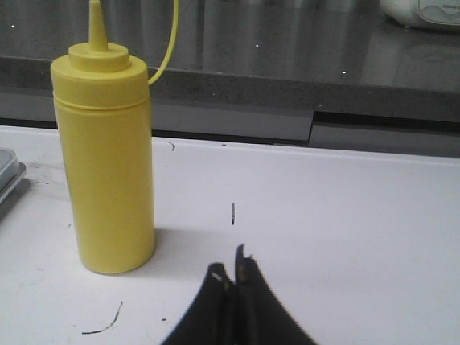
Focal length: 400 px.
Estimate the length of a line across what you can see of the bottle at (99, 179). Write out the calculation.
Physical span ≈ 17.5 cm
Endpoints: (90, 269), (114, 43)
Span in the image = √((114 − 90)² + (269 − 43)²) = 227 px
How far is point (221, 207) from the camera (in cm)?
41.3
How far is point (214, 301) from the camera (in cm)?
8.8
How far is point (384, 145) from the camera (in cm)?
55.3
